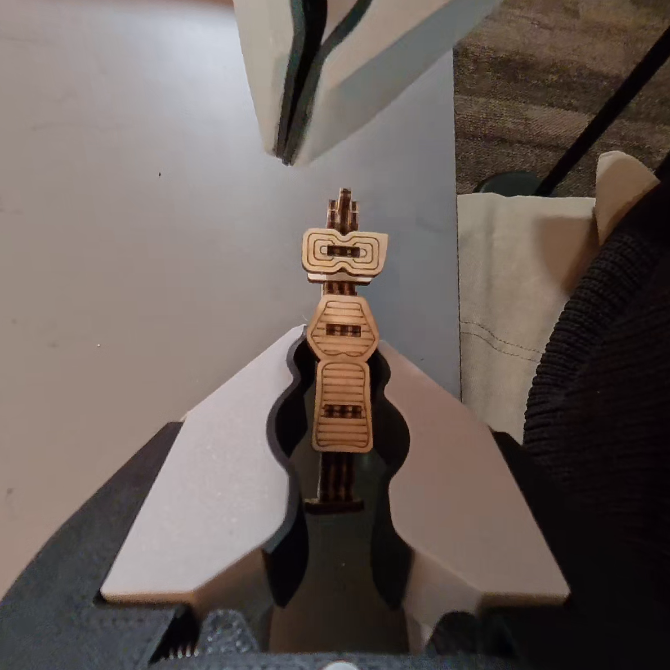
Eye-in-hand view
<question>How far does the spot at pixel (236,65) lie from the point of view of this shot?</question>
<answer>19.5 cm.</answer>
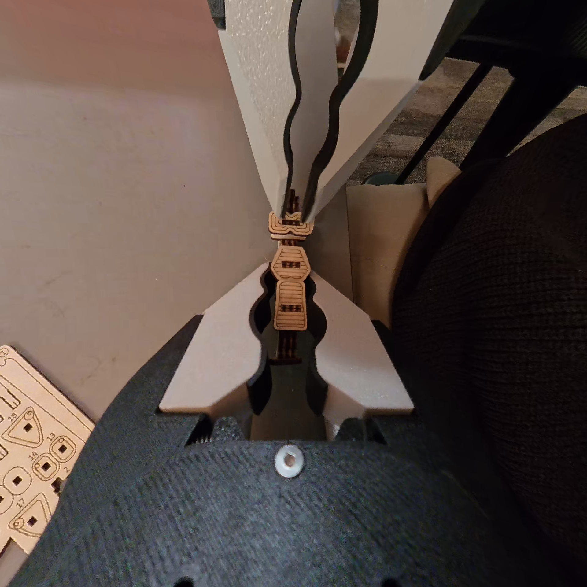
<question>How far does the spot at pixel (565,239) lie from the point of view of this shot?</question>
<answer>13.3 cm.</answer>
